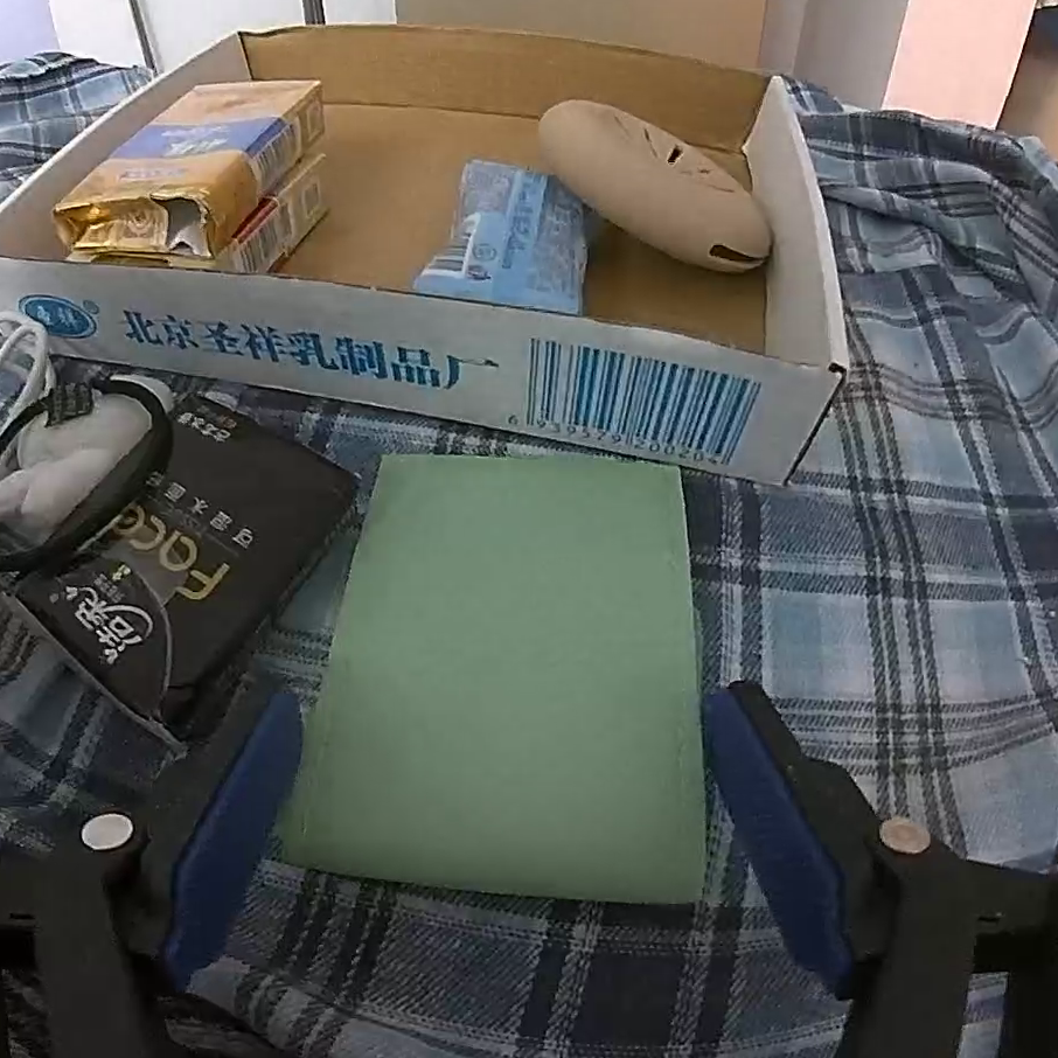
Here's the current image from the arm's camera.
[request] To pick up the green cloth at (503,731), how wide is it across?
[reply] 6.9 cm
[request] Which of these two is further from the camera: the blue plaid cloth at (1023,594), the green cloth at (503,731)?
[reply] the blue plaid cloth
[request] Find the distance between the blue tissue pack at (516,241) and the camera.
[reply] 17.3 cm
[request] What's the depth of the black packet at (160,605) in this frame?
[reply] 11.9 cm
